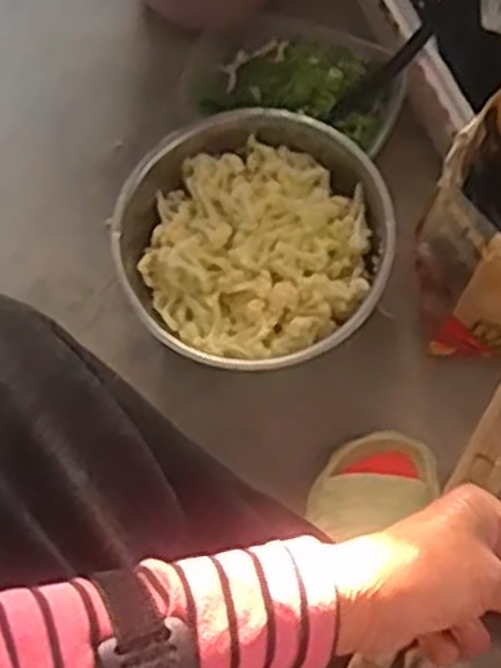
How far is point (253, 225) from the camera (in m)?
0.820
